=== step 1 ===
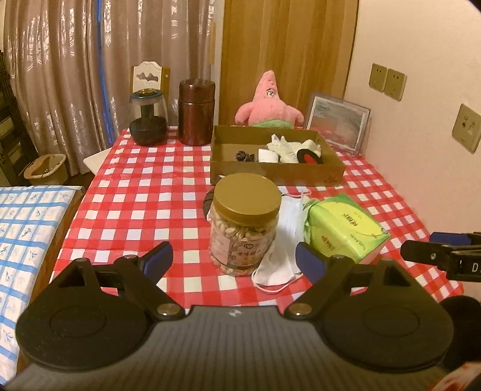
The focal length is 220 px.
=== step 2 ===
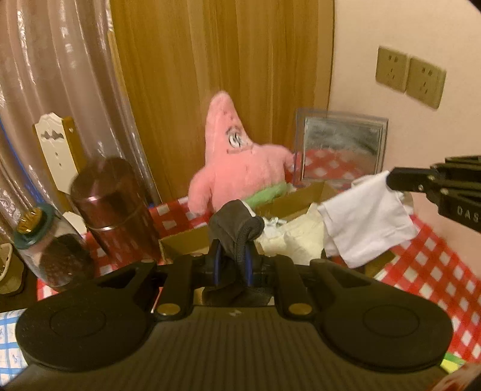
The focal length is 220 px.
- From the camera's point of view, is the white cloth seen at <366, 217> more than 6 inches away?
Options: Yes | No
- Yes
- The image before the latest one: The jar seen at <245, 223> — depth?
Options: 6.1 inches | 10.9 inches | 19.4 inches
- 10.9 inches
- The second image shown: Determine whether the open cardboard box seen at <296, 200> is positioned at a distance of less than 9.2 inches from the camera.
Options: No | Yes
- No
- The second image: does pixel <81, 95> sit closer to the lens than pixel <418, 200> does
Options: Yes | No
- No
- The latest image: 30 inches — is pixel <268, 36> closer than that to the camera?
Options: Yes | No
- Yes
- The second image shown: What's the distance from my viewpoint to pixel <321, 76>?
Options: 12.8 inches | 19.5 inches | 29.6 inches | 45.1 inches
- 19.5 inches
